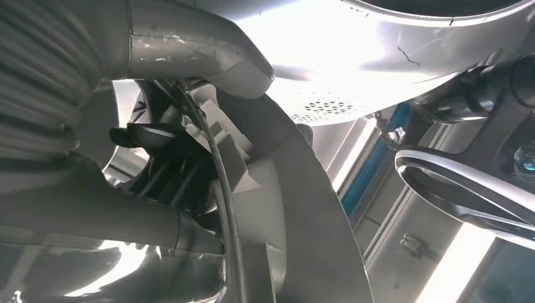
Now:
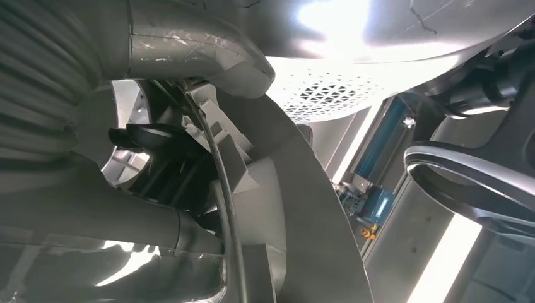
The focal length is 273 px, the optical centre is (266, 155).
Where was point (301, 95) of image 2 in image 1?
[305, 107]
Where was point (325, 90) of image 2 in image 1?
[326, 104]
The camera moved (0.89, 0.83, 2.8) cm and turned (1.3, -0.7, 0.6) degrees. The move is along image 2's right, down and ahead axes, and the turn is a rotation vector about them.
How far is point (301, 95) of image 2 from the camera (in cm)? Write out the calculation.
Match in image 1: (305, 107)
Lens distortion: small
With the camera's turn undone = (305, 107) rotated by (-1.3, 0.7, -0.6) degrees = (308, 113)
Parallax in y = 113 - 95 = 18 px
Pixels from centre = 113 - 155 = -42 px
Depth = (focal length × move down - pixels from centre × move ahead) / parallax = (273 × 0.83 - (-42) × 2.8) / 18 = (226.59 - (-117.6)) / 18 = 344.19 / 18 = 19.1 cm
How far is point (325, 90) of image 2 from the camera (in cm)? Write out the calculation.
Match in image 1: (326, 104)
Lens distortion: small
With the camera's turn undone = (326, 104) rotated by (-1.3, 0.7, -0.6) degrees = (329, 110)
Parallax in y = 110 - 90 = 20 px
Pixels from centre = 110 - 155 = -45 px
Depth = (focal length × move down - pixels from centre × move ahead) / parallax = (273 × 0.83 - (-45) × 2.8) / 20 = (226.59 - (-126)) / 20 = 352.59 / 20 = 17.6 cm
